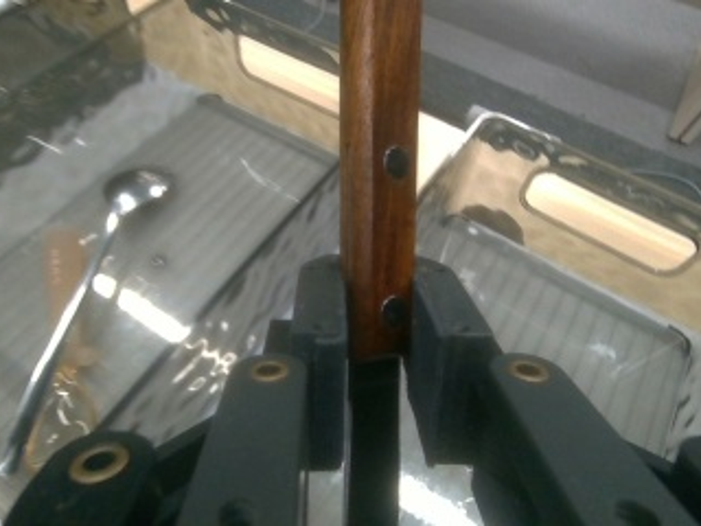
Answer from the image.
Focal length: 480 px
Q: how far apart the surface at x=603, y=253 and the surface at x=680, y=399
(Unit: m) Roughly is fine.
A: 0.08 meters
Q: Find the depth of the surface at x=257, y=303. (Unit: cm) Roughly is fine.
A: 20 centimeters
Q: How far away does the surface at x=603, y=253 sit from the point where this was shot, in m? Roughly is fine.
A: 0.26 meters
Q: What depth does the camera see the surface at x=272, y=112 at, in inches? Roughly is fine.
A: 13 inches
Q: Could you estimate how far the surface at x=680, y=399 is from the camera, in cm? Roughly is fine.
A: 24 centimeters
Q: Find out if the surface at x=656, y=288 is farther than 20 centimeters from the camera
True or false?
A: true
